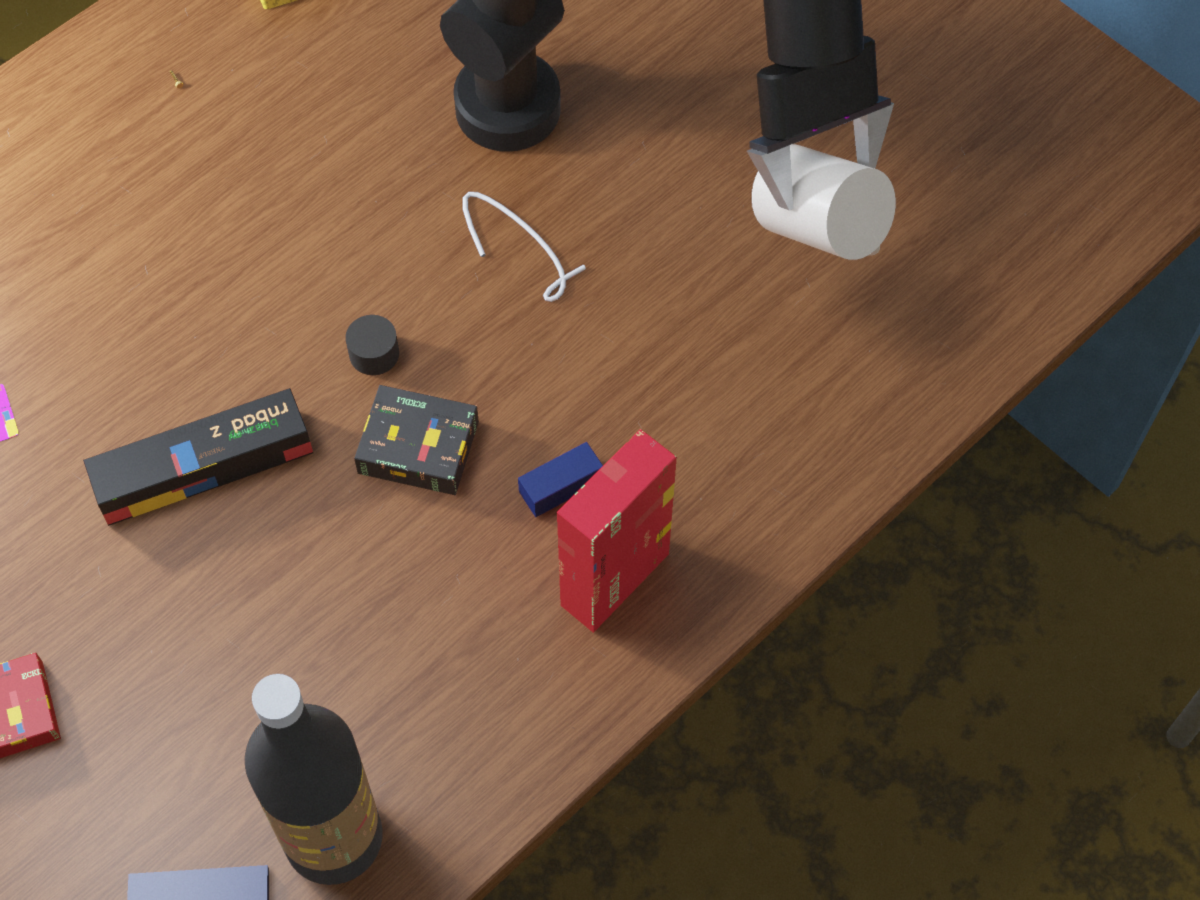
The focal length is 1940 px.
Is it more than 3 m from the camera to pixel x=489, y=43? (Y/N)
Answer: N
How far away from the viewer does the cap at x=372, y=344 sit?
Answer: 1.66 m
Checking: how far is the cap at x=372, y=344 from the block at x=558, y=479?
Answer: 0.20 m
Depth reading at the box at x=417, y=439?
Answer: 1.61 m
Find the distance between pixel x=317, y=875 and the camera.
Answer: 1.45 m
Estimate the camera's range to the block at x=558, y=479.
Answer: 1.60 m
